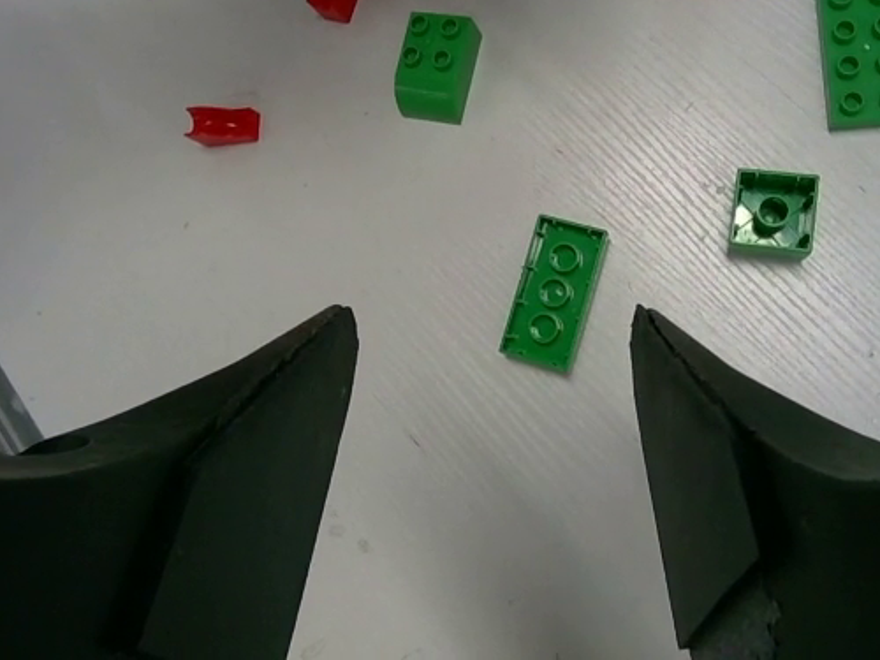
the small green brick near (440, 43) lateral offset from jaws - 3.3 cm left
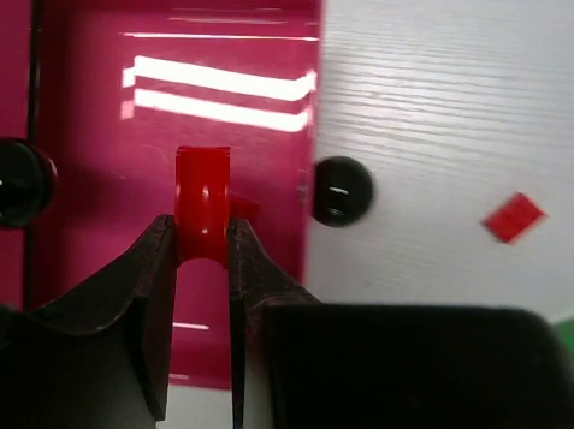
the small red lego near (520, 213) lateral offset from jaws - 16.1 cm right
